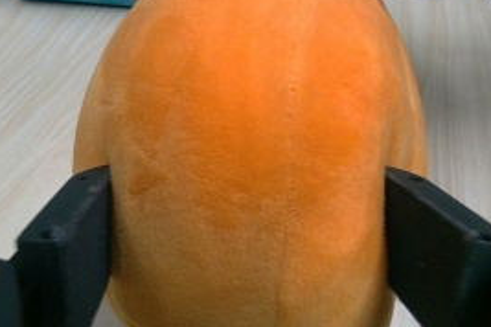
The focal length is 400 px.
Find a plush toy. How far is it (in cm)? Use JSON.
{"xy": [249, 120], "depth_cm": 7.5}
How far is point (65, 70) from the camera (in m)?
0.251
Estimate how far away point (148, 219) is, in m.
0.080
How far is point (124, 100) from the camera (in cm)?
8.5
